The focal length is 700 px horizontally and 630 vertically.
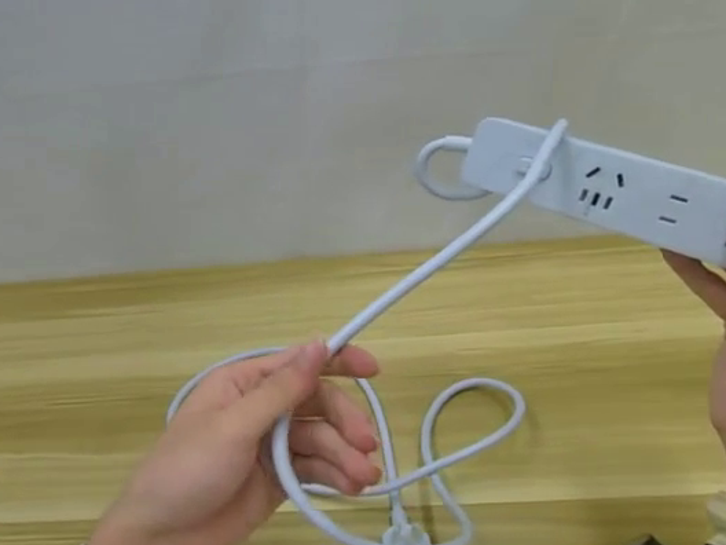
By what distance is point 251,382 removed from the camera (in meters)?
0.332

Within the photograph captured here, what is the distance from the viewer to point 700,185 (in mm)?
381

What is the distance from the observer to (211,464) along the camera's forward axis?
30.4cm

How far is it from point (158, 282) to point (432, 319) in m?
0.281

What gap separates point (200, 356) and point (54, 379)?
0.140 meters

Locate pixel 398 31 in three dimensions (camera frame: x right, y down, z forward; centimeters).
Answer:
(2.9, -22.9, 60.8)

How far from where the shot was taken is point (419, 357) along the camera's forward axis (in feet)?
2.167

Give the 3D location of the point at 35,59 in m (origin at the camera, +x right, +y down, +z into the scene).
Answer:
(-0.286, -0.208, 0.570)

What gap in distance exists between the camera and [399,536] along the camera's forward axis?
0.503 metres

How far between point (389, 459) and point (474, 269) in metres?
0.250

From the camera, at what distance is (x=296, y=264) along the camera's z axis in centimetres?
73.9

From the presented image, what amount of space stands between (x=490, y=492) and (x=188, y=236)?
385 mm

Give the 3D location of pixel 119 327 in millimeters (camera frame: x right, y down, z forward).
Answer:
(-240, 61, 667)

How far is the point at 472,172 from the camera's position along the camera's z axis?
0.426m

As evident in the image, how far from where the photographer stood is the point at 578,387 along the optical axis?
626 mm

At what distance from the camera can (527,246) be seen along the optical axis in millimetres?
742
